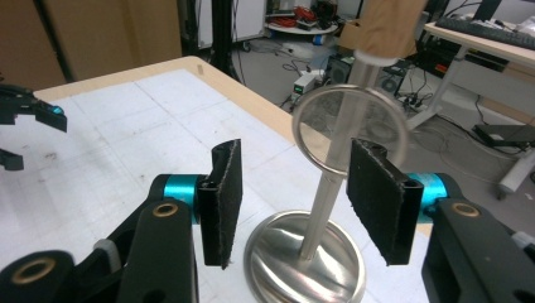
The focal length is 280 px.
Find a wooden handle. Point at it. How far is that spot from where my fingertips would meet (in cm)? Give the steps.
Where the fingertips would meet: at (288, 167), depth ≈ 11.2 cm
Wooden handle: at (390, 17), depth ≈ 15.0 cm
Ahead = object depth − fingertip depth = 15.0 − 11.2 = 3.8 cm
Right of the fingertips ≈ 5.9 cm
Down from the fingertips ≈ -8.0 cm
Total distance = √(ahead² + right² + down²) = √(3.8² + 5.9² + (-8.0)²) = 10.6 cm
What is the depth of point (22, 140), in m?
0.452
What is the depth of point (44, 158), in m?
0.427
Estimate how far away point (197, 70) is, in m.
0.736
